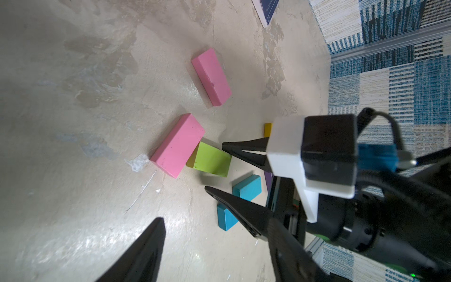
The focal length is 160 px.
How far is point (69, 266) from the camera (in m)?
0.113
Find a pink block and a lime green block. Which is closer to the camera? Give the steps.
Pink block: pixel (169, 158), depth ≈ 14.9 cm
Lime green block: pixel (209, 160), depth ≈ 18.4 cm
Compare the depths: 14.9 < 18.4
Closer to the camera: pink block
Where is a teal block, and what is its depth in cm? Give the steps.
Pixel: (246, 190)
Endpoints: (243, 180), (254, 198)
Size in pixels = √((254 - 243)² + (198 - 180)²) = 21 px
Physical size ≈ 3.4 cm
Distance from the camera = focal length × physical size / size in pixels = 160 × 3.4 / 21 = 25.9 cm
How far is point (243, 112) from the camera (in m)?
0.246
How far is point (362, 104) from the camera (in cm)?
64.1
